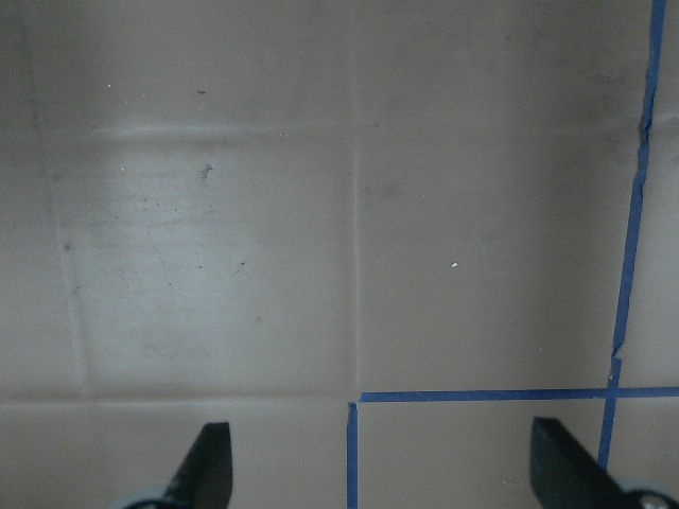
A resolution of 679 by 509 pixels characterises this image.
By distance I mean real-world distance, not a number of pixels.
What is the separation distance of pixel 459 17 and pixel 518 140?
4.06 inches

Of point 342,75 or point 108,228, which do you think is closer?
point 342,75

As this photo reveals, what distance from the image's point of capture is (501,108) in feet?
1.253

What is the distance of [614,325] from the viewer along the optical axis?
42.3 cm

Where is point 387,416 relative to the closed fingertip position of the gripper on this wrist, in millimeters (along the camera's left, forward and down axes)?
(-30, 285, 87)

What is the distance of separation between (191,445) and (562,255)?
0.370m

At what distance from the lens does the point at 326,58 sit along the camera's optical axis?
374 mm

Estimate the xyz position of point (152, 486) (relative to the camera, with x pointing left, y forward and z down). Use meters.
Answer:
(0.178, 0.463, 0.217)

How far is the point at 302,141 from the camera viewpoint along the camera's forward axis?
1.275ft

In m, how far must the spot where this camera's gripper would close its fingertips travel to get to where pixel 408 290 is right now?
0.262

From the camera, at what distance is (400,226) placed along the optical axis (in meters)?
0.404

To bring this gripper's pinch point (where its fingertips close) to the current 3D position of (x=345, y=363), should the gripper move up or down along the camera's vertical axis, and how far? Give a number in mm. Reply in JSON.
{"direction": "down", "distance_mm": 36}

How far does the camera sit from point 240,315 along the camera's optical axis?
423 mm

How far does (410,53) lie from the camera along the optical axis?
373 mm

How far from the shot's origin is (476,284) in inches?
16.35

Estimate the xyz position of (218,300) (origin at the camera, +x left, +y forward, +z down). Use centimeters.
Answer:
(10.5, 42.0, 3.8)

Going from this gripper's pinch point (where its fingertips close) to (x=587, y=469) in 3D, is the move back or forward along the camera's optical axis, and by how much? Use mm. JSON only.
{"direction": "back", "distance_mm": 46}

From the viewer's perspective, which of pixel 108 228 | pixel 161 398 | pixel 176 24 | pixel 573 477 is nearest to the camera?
pixel 573 477

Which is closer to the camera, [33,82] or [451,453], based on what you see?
[33,82]

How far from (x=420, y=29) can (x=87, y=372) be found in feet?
1.313

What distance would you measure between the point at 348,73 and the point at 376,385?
0.263m

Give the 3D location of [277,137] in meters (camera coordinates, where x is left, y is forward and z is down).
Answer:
(0.050, 0.388, -0.094)

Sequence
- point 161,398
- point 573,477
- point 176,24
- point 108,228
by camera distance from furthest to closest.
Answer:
point 161,398 > point 108,228 > point 176,24 > point 573,477

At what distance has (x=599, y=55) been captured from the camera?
0.373m

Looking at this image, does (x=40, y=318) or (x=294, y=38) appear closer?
(x=294, y=38)

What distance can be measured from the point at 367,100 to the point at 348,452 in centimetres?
31.1

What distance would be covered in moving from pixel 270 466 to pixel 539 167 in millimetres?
355
